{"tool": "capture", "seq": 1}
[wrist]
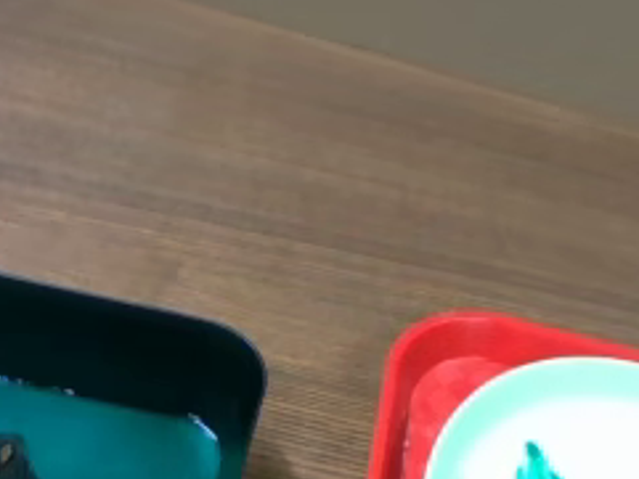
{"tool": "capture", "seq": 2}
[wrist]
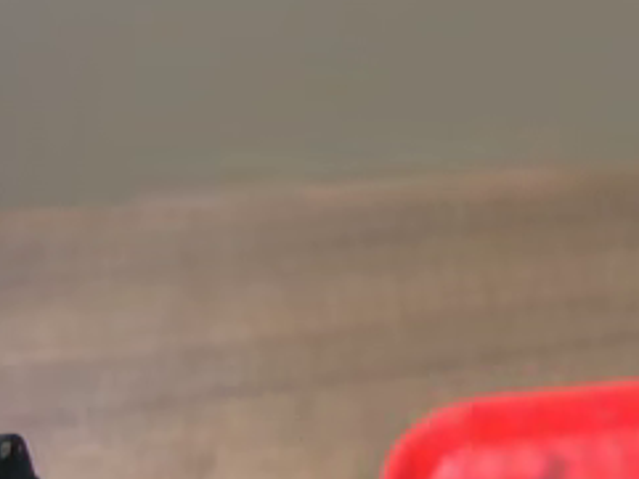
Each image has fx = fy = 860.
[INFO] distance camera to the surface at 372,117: 61.2 cm
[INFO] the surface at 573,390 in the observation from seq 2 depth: 37.5 cm
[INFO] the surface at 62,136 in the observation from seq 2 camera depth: 63.3 cm
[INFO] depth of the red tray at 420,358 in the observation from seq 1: 35.2 cm
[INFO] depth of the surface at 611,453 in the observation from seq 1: 33.4 cm
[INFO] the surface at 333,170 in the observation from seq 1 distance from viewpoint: 47.3 cm
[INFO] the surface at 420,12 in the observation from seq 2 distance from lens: 57.0 cm
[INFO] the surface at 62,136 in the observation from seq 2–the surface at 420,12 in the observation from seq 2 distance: 26.3 cm
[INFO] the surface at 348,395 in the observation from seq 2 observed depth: 42.3 cm
